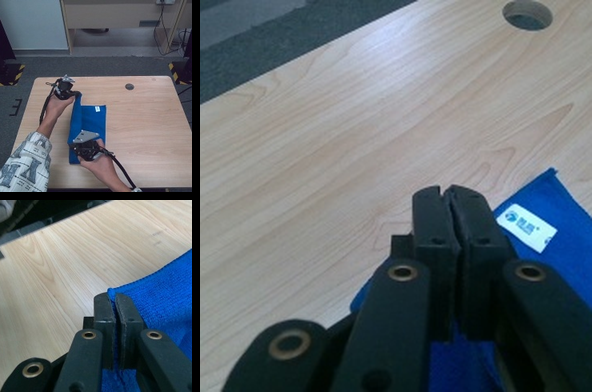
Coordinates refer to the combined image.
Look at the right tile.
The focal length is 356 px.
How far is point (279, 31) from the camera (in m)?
1.213
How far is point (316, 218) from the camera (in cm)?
23.7
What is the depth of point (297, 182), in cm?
25.0
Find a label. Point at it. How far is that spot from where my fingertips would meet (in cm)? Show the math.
Where the fingertips would meet: at (439, 219), depth ≈ 11.4 cm
Label: at (525, 226), depth ≈ 23.0 cm
Ahead = object depth - fingertip depth = 23.0 - 11.4 = 11.6 cm
Right of the fingertips ≈ 6.6 cm
Down from the fingertips ≈ 1.2 cm
Distance = √(ahead² + right² + down²) = √(11.6² + 6.6² + 1.2²) = 13.4 cm
